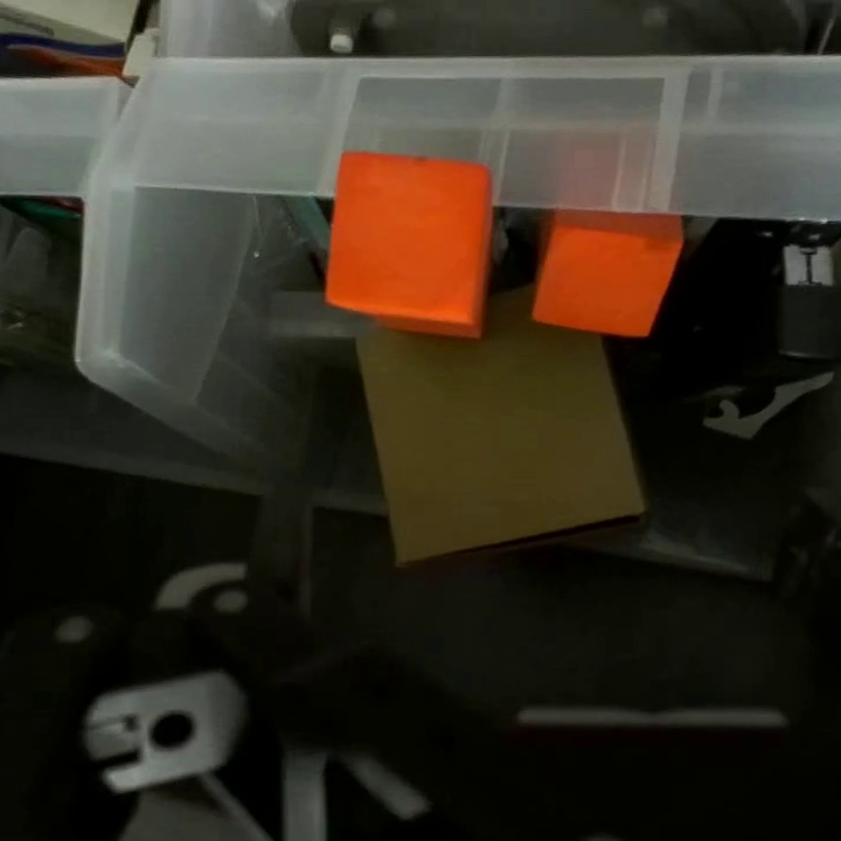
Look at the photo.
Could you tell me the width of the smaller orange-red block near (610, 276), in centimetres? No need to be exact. Looks like 4 cm.
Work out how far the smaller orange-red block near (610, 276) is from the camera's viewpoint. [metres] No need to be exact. Somewhere near 0.25 m.
